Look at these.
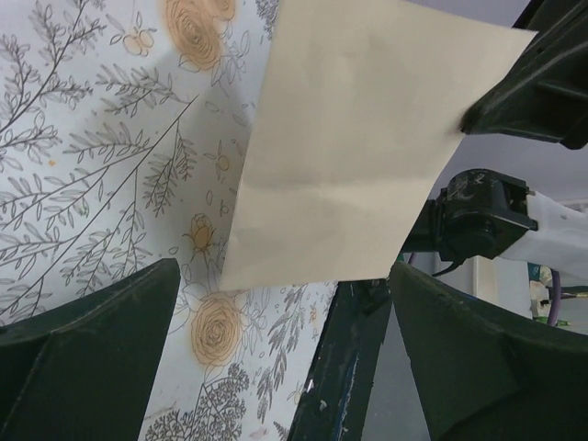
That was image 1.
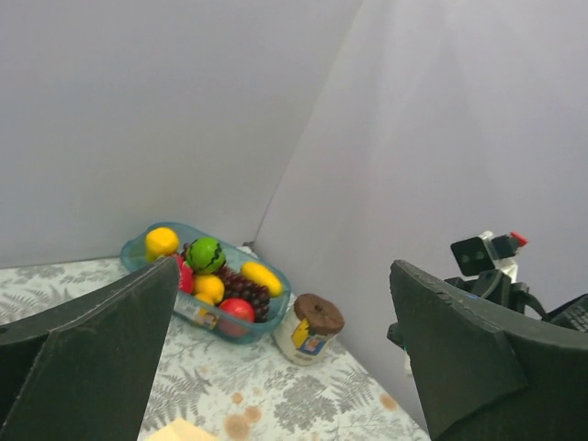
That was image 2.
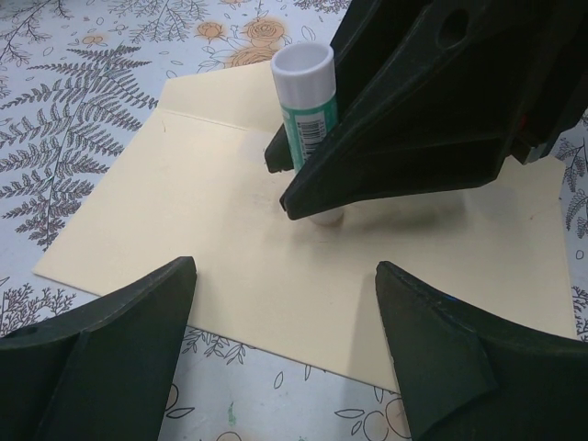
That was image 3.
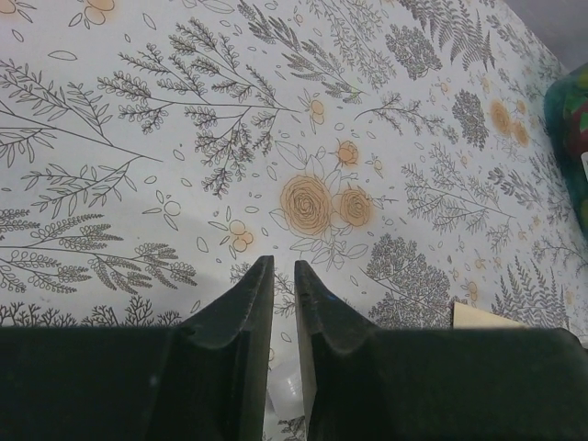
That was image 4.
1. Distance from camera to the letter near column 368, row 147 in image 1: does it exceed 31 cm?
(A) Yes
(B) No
(B)
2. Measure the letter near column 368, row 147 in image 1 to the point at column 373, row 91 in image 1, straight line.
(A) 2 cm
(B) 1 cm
(A)
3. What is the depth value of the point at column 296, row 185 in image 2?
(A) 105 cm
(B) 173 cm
(A)
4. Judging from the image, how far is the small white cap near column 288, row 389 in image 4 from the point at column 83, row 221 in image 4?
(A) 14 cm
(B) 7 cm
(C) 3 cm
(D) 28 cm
(A)
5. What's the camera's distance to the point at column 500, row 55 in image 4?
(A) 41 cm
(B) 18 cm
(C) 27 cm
(A)
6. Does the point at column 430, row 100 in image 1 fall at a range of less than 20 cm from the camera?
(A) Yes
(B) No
(A)
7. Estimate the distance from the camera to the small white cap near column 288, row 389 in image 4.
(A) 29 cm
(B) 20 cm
(B)
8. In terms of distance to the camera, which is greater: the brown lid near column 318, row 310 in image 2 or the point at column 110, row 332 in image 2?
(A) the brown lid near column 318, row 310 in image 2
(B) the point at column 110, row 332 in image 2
(A)
